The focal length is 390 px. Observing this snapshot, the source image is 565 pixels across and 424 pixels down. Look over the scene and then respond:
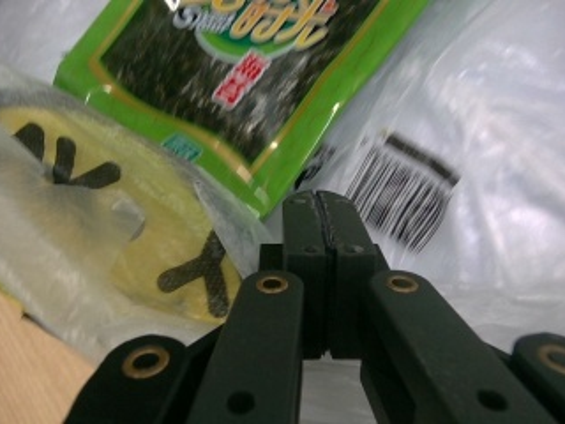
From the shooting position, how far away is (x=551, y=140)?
0.11 m

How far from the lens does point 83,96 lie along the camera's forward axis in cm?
14.4

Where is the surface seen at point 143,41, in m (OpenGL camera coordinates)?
(-0.052, 0.064, -0.145)

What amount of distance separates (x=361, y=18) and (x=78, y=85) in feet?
0.35

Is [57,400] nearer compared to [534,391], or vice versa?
[534,391]

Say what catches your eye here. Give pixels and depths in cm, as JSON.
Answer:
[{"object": "printed barcode", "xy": [403, 189], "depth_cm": 11.6}]

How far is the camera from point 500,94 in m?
0.12

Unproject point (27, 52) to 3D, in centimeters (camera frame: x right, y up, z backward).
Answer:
(-11.9, 7.5, -18.1)

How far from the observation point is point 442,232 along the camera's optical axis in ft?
0.36

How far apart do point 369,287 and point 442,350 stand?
19 mm

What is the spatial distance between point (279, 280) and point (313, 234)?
1.6cm

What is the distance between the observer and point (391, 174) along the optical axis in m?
0.12

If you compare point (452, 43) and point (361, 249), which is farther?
point (452, 43)

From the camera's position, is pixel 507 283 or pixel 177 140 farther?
pixel 177 140

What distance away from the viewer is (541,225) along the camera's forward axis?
103 millimetres

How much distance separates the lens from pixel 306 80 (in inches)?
4.73

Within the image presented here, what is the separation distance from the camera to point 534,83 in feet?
0.37

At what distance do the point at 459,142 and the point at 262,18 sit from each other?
0.257 ft
